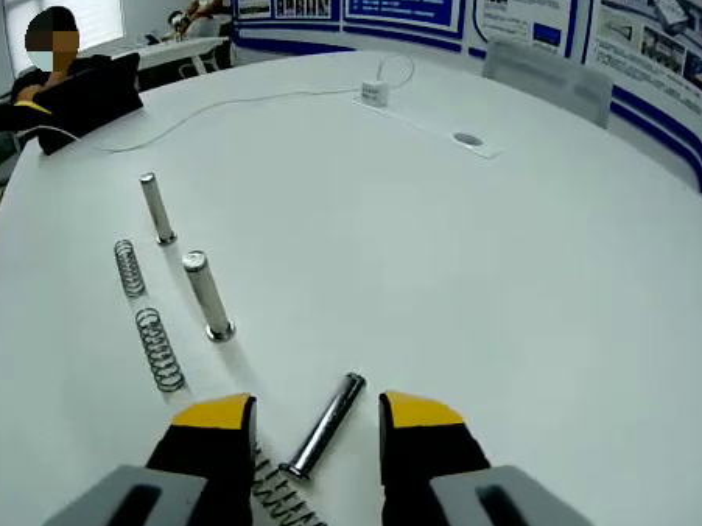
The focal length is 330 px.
Q1. Report the point-to-point distance between the spot at pixel (66, 291) and the spot at pixel (195, 10). Report lengths in cm. Roughly is fine. Return JSON.
A1. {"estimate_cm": 280}

Q2. Need depth of the spot at pixel (455, 139) from the camera. Report lengths in cm. Roughly is fine. Return JSON.
A2. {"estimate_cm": 40}

Q3. Assess if the spot at pixel (512, 414) is at a larger distance from the camera than the spot at pixel (66, 291). Return JSON.
A3. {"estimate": false}

Q4. distance from camera to the spot at pixel (568, 109)? Report lengths in cm. Roughly is fine. Return JSON.
A4. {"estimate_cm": 73}

Q5. Tell me the distance between the spot at pixel (361, 3) and the spot at pixel (220, 117). Report lengths in cm. Roughly is fine. Return JSON.
A5. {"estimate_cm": 254}

Q6. Distance of the spot at pixel (195, 10) from the lens? Report lengths in cm. Roughly is fine. Return JSON.
A6. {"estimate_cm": 182}

Q7. Tell me how far into the scene the spot at pixel (220, 117) sits, measured from the camera. Report lengths in cm. Roughly is fine. Return JSON.
A7. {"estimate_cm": 43}

